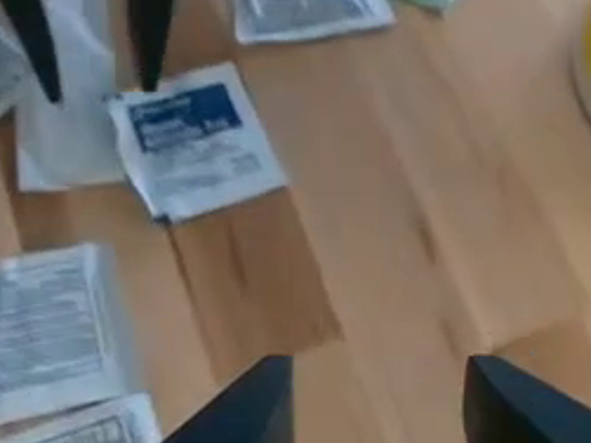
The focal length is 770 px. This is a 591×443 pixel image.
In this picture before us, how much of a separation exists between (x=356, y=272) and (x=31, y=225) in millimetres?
107

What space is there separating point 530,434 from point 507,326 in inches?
7.31

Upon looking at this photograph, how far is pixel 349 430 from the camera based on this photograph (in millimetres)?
234

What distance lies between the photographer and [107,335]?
0.234 metres

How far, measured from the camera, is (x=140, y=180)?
0.256 metres

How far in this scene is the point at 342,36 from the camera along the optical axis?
0.296 meters

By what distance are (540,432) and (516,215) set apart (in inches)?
8.15

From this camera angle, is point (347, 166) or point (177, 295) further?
point (347, 166)

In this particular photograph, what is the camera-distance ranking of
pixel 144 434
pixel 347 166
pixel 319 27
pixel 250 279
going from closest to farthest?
pixel 144 434, pixel 250 279, pixel 347 166, pixel 319 27

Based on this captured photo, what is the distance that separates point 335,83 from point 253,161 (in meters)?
0.047

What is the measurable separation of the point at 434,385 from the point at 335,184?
0.077 meters

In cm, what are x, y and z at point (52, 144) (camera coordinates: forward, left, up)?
(25.8, 8.1, 2.5)

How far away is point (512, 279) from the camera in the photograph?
265 millimetres

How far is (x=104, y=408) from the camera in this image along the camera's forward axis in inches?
8.86

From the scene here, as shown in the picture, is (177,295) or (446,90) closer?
(177,295)

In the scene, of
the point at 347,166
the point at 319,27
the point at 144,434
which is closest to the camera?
the point at 144,434

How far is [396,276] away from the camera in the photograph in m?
0.258

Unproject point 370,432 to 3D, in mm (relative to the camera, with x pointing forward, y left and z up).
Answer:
(235, -24, -66)

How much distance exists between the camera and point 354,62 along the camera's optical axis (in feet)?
0.958

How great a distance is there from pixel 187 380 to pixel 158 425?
0.052ft

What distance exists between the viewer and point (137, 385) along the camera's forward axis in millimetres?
230

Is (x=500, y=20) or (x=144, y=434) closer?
(x=144, y=434)

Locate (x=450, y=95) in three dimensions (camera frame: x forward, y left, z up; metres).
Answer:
(0.293, -0.060, 0.048)
